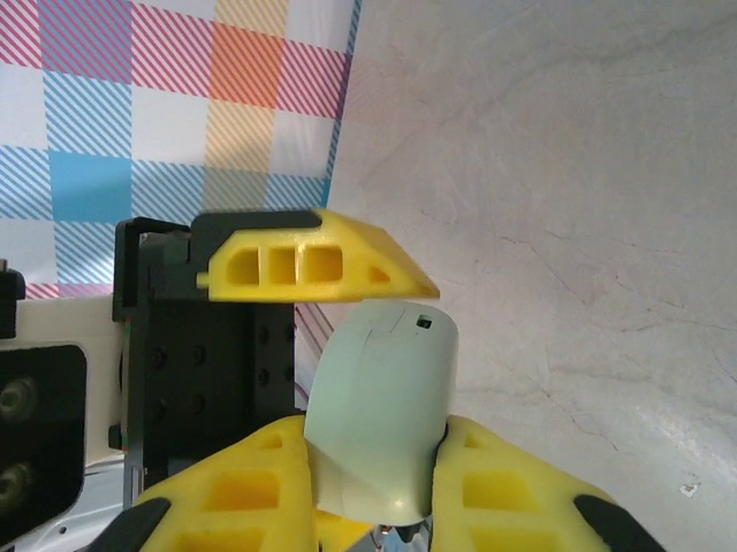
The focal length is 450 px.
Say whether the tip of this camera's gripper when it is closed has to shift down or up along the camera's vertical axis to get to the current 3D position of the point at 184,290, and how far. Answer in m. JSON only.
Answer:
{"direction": "up", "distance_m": 0.031}

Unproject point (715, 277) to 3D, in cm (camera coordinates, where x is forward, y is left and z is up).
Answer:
(21.0, -16.5, 0.0)

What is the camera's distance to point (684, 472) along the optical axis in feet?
0.726

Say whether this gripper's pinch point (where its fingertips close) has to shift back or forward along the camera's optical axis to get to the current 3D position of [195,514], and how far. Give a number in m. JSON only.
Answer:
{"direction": "back", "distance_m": 0.033}

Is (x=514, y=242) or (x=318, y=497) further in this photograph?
(x=514, y=242)

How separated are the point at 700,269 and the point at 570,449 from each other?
13.2cm

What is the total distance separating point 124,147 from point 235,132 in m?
0.136

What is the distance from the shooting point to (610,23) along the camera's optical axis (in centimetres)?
25.7

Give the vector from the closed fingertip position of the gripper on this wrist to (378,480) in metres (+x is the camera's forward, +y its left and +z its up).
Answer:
(-0.014, -0.001, 0.000)

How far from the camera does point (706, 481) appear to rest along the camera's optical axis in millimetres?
213

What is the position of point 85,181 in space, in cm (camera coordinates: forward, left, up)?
(55.2, 34.1, 11.9)

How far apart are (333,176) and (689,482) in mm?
508

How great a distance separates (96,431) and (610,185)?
272 millimetres

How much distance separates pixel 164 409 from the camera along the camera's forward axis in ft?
0.449

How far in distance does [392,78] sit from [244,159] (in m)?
0.243

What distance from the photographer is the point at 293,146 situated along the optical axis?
0.638 metres

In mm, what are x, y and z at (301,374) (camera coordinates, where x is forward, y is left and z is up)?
(740, 101, -158)

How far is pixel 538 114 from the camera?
11.97 inches

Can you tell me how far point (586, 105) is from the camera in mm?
271

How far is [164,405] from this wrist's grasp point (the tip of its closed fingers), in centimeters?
7.6

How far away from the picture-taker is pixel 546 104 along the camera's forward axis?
0.298 meters

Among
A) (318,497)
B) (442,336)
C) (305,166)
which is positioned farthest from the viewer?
(305,166)

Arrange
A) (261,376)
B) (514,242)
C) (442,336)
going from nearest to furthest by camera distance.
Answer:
(442,336) < (261,376) < (514,242)

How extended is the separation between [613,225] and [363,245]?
0.198 metres

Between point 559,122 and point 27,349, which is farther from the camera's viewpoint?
point 559,122

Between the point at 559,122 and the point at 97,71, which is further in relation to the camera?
the point at 97,71

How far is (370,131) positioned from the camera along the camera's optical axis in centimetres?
52.2
